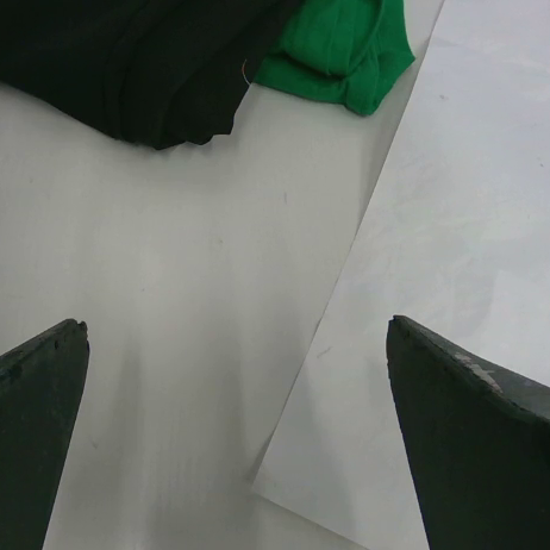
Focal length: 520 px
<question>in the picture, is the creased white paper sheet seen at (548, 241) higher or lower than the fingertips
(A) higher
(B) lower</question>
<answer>A</answer>
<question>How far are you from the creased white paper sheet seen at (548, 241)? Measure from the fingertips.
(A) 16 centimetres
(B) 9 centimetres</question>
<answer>A</answer>
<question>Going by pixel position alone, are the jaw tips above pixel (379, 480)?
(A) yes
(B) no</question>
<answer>A</answer>
